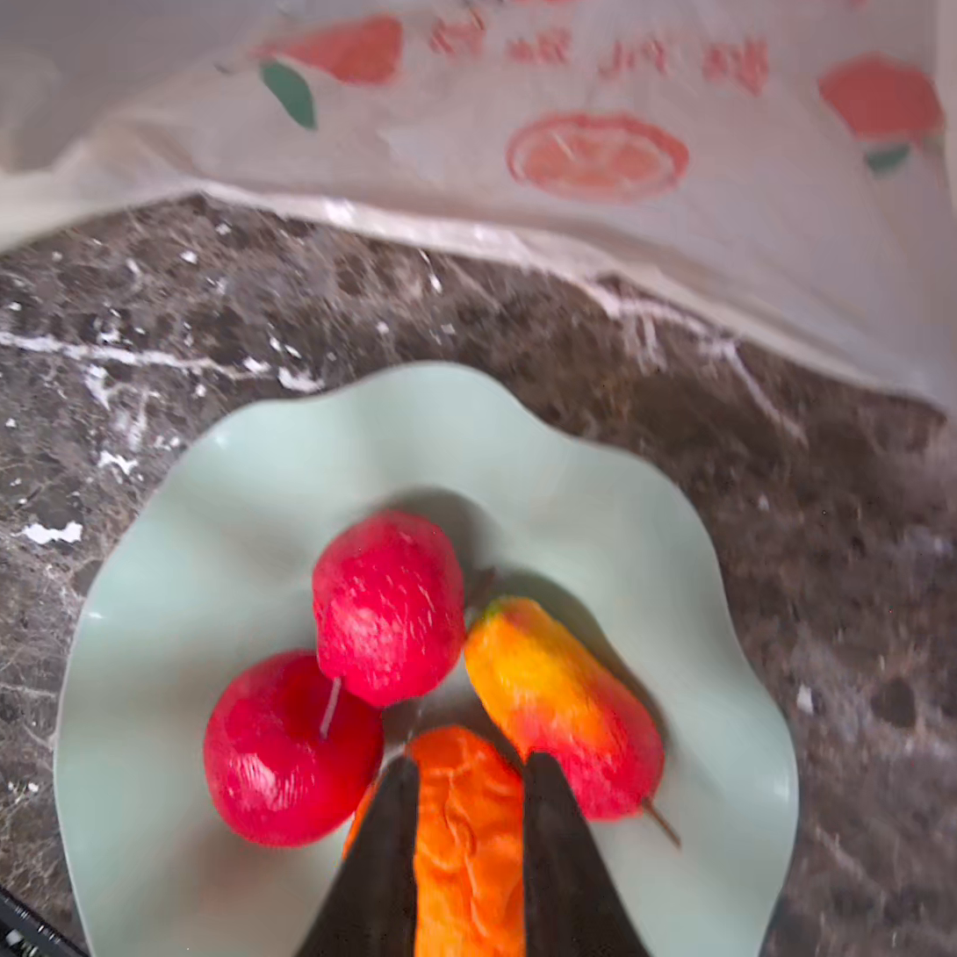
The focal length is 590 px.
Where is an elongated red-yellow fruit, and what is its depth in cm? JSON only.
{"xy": [557, 702], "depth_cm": 19.0}
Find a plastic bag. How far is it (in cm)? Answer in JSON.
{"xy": [634, 91], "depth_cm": 25.2}
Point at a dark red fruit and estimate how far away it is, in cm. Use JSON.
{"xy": [289, 779], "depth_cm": 19.0}
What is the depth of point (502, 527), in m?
0.201
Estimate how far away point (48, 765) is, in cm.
26.5
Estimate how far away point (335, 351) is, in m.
0.264
